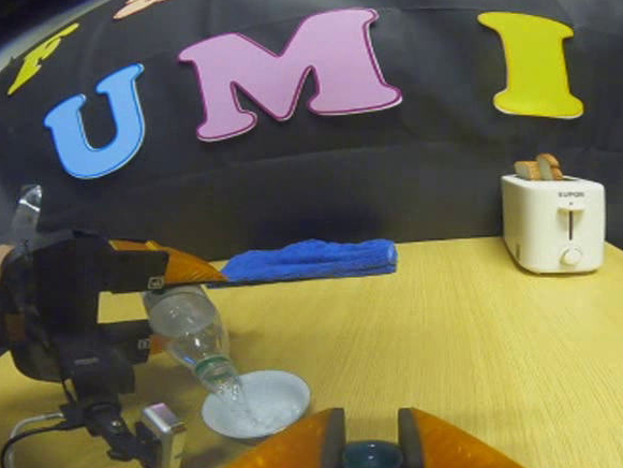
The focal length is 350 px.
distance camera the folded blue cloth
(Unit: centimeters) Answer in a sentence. It's roughly 63.1cm from the lens.
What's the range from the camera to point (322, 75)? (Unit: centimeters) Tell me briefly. Approximately 57.0cm.
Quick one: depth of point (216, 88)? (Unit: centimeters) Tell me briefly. Maybe 61.1cm.
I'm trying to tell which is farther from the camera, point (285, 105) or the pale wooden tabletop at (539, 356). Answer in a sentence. Point (285, 105) lies farther out.
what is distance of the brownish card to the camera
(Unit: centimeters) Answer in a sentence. This photo doesn't show any brownish card.
